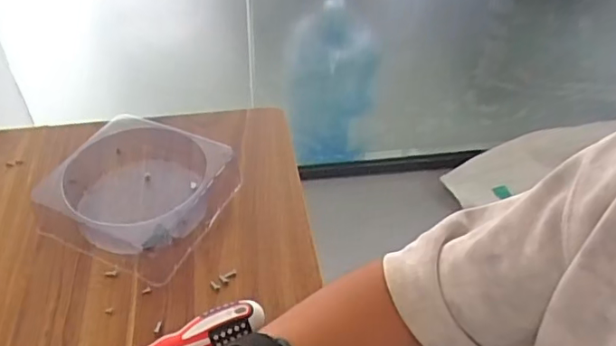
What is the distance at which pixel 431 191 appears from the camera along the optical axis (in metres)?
1.852

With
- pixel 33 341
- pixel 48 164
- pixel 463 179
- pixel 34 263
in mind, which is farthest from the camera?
pixel 463 179

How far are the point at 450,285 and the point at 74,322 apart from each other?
1.072ft

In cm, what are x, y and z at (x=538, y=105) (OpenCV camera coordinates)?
(67.5, -19.9, 173.0)

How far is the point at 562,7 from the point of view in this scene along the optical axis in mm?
1533

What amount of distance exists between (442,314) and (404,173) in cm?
144.3

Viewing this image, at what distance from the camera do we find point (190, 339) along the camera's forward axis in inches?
16.86

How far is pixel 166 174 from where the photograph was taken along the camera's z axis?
24.79 inches

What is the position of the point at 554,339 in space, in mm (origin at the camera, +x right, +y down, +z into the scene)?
(141, 97, 333)

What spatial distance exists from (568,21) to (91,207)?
1408mm

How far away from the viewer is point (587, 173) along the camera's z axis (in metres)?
0.322

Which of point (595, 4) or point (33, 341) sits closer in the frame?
point (33, 341)

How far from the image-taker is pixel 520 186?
5.619ft

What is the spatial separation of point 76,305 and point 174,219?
0.127 metres

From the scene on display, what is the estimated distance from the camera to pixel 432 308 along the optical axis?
393 mm

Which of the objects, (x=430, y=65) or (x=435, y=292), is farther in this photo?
(x=430, y=65)

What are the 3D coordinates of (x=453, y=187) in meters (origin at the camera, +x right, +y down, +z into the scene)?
(0.422, 0.045, 1.675)

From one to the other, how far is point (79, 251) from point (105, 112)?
4.738ft

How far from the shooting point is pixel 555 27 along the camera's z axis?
5.119ft

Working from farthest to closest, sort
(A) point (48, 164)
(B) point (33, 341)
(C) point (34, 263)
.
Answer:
(A) point (48, 164)
(C) point (34, 263)
(B) point (33, 341)

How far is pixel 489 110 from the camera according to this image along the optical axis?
169.8 cm

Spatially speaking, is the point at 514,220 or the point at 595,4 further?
the point at 595,4

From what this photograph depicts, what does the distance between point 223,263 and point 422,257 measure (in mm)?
202
